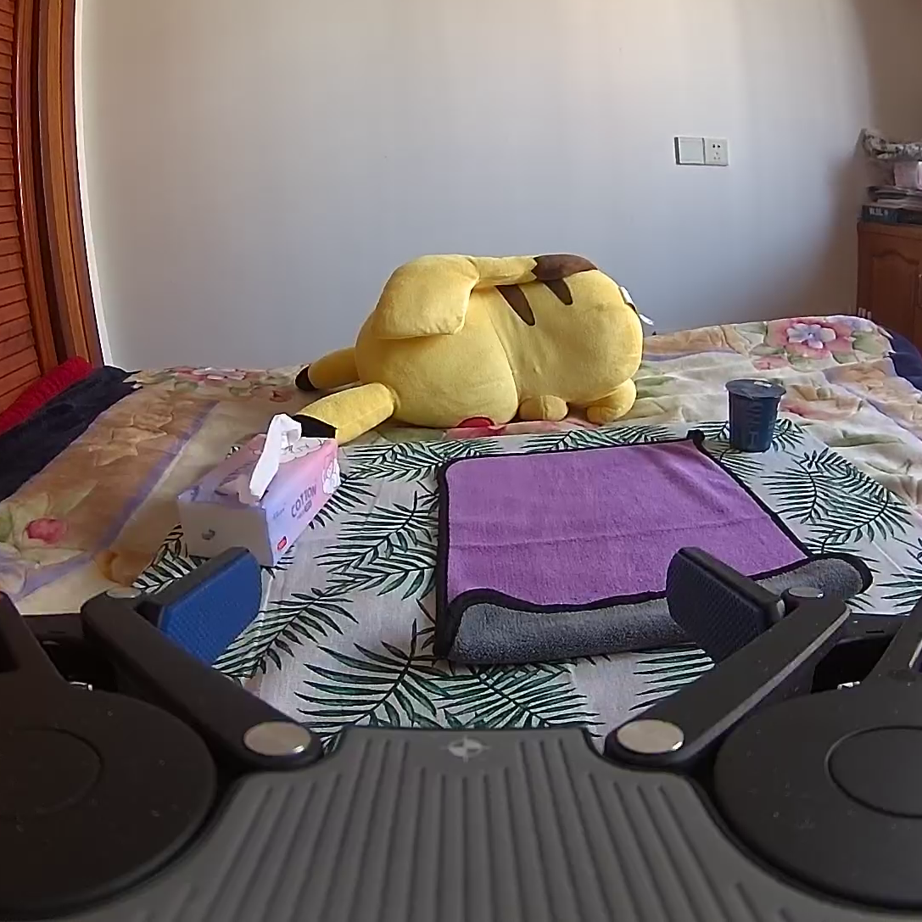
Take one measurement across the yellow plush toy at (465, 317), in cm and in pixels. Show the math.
Physical size ≈ 20.6 cm
Edge pixels: (461, 255), (473, 416)
Size in the image = √((473 - 461)² + (416 - 255)²) = 161 px
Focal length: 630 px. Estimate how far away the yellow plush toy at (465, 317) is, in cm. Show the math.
Distance from the camera = focal length · physical size / size in the image = 630 · 20.6 / 161 = 80.6 cm
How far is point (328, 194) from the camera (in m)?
1.676
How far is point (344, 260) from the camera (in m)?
1.738
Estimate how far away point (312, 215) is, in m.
1.694
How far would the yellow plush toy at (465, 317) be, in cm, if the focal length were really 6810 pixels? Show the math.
Distance from the camera = focal length · physical size / size in the image = 6810 · 20.6 / 161 = 871.3 cm
